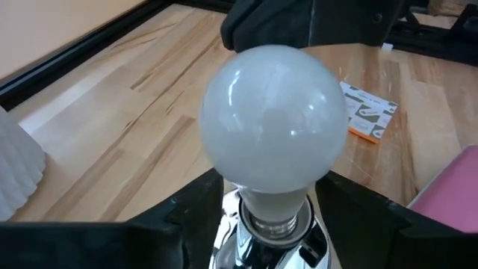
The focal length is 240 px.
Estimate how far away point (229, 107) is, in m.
0.069
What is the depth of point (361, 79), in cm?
34.0
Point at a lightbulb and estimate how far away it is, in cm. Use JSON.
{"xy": [272, 114], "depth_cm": 6.6}
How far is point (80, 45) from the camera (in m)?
0.346
